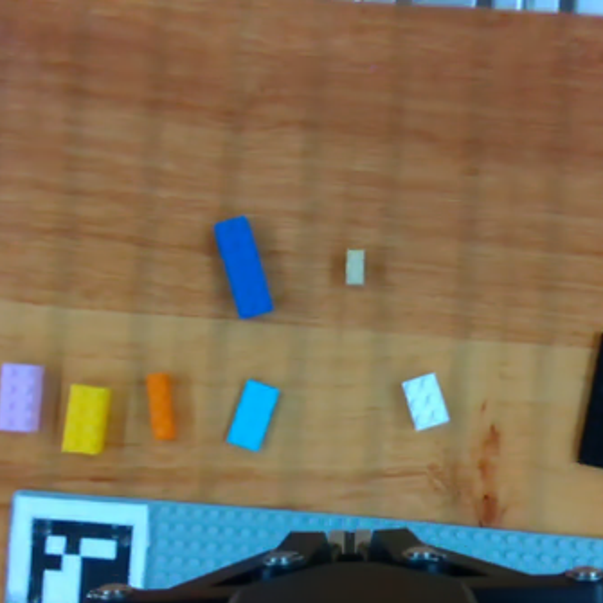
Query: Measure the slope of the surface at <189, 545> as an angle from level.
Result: approximately 1 deg
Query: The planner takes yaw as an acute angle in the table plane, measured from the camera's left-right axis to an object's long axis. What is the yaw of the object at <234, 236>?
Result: approximately 74 deg
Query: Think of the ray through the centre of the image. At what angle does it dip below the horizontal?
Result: approximately 83 deg
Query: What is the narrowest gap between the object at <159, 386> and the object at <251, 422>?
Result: approximately 2.6 centimeters
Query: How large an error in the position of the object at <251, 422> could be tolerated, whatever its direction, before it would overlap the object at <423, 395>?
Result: approximately 6.1 centimeters
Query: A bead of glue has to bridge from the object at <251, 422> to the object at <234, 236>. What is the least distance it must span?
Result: approximately 3.0 centimeters
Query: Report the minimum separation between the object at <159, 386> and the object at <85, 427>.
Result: approximately 1.9 centimeters
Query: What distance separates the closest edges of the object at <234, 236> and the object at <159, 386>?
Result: approximately 4.7 centimeters
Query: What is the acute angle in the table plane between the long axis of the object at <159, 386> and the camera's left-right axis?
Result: approximately 83 deg
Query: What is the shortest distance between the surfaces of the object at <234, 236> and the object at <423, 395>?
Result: approximately 7.4 centimeters
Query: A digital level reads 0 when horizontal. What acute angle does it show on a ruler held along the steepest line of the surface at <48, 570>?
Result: approximately 2 deg
